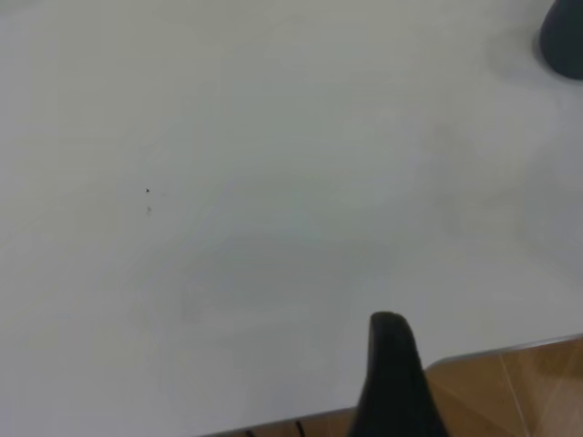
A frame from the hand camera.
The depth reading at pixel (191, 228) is 521 mm.
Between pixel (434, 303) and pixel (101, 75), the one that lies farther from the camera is pixel (101, 75).
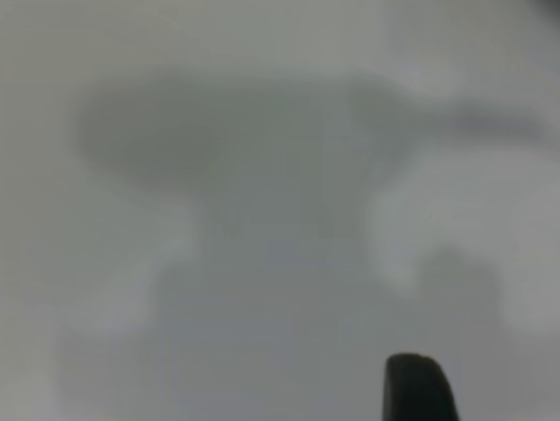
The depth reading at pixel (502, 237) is 251 mm.
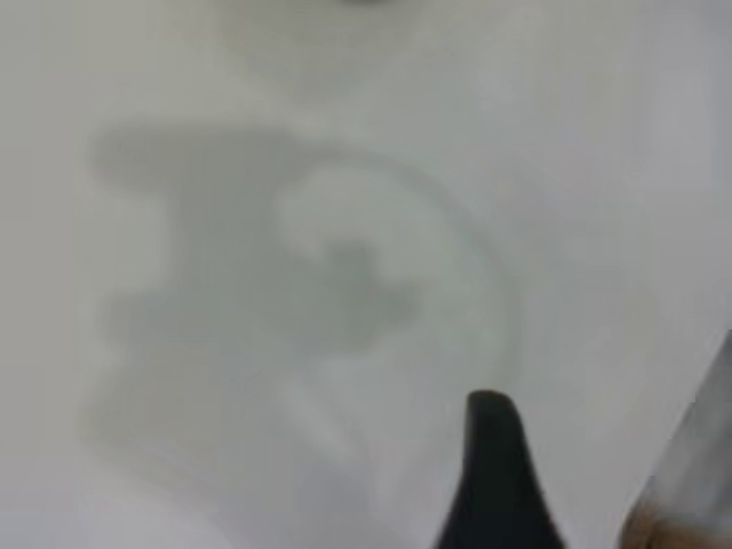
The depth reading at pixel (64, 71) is 334 mm.
